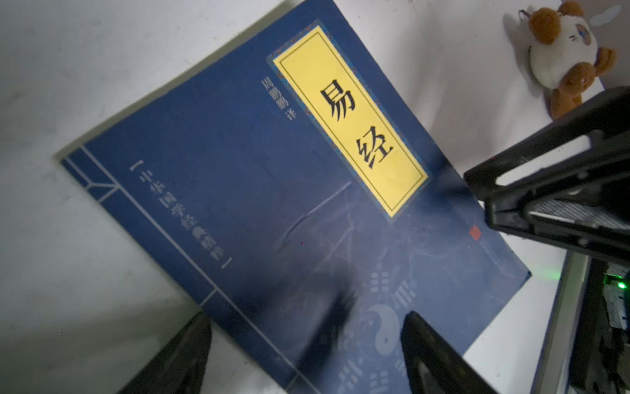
[request] Please tell me the depth of pixel (361, 86) as seen from the camera.
(A) 24.7 centimetres
(B) 17.3 centimetres
(C) 12.1 centimetres
[reply] C
[request] What's the camera's distance to pixel (56, 324)?
(A) 4.2 centimetres
(B) 13.7 centimetres
(C) 7.6 centimetres
[reply] C
[request] Would pixel (208, 250) be farther from the viewpoint than pixel (315, 46)?
(A) No
(B) Yes
[reply] A
[request] How far is pixel (563, 21) from me, looking through this camera?
(A) 21.9 centimetres
(B) 37.0 centimetres
[reply] A
[request] Depth reading at pixel (258, 292)?
(A) 18.8 centimetres
(B) 9.8 centimetres
[reply] B
